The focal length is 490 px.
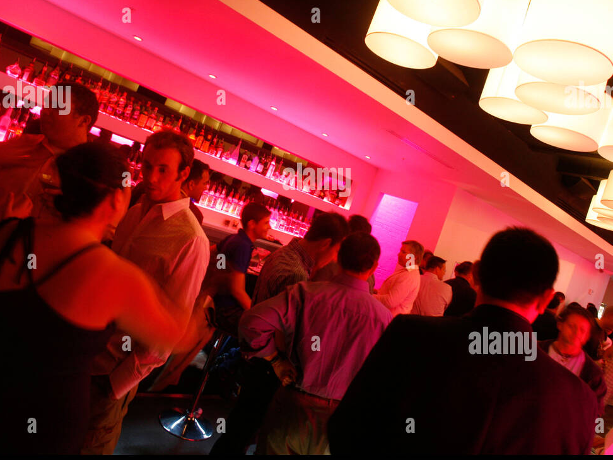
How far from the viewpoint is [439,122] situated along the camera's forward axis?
4.63 m

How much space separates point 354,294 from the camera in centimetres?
220

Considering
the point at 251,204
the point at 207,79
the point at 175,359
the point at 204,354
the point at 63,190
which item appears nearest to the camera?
the point at 63,190

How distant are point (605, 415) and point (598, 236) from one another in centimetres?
430

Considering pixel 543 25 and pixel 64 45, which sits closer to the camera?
pixel 543 25

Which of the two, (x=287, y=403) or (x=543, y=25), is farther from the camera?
(x=287, y=403)

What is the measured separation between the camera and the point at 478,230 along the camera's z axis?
25.5ft

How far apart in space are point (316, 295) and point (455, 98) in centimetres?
345

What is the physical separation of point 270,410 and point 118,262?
4.13 feet

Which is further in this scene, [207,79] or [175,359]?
[207,79]

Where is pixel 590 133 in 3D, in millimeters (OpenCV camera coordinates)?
(1292, -439, 2185)

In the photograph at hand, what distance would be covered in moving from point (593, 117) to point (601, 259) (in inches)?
255

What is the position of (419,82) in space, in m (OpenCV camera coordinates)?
(1.03, -1.34, 4.38)

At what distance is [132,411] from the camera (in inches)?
129

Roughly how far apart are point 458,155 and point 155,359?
4009 mm

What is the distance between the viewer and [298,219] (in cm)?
729

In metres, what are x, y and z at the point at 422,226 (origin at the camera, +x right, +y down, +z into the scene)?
(1.73, -0.05, 7.28)

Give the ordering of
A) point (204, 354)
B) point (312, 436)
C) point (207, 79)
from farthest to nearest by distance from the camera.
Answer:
point (207, 79), point (204, 354), point (312, 436)

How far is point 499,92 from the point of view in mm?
2102

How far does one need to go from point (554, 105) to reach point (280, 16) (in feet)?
6.88

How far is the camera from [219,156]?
628 cm

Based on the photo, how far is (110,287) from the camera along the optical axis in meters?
1.23

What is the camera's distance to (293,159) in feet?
23.2
